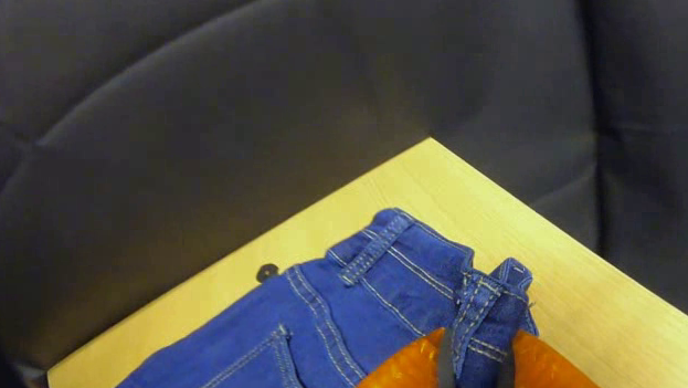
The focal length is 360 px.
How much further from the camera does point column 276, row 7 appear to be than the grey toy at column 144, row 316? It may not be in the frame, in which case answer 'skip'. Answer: skip
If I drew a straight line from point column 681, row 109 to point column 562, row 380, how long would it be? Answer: roughly 44.7 cm
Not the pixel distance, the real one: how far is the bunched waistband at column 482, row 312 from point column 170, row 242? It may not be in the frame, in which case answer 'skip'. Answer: roughly 28.2 cm
